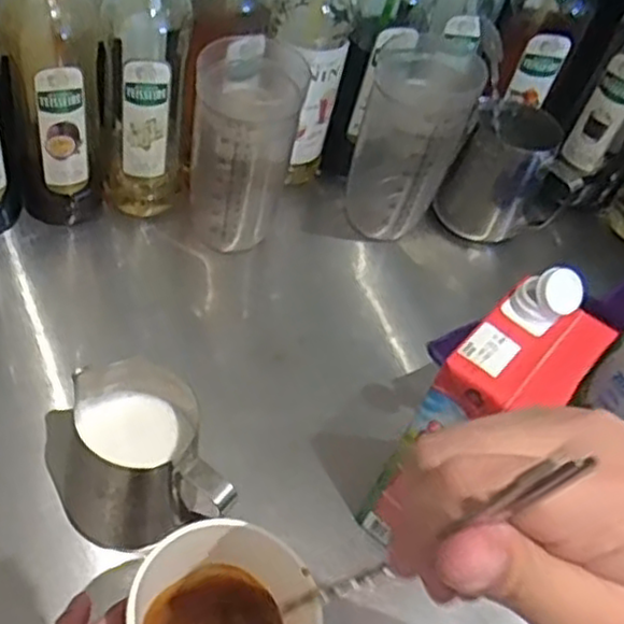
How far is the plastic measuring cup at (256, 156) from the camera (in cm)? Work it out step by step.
Opposite edges: (255, 34), (242, 250)
Actual size ≈ 19.0 cm
Size in pixels = √((255 − 242)² + (250 − 34)²) = 216 px
Focal length ≈ 760 px
Distance from the camera = focal length × actual size / size in pixels = 760 × 19.0 / 216 = 66.9 cm
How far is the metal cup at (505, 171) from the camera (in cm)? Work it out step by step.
Opposite edges: (498, 100), (498, 243)
Actual size ≈ 13.9 cm
Size in pixels = 243 − 100 = 143 px
Distance from the camera = focal length × actual size / size in pixels = 760 × 13.9 / 143 = 73.9 cm
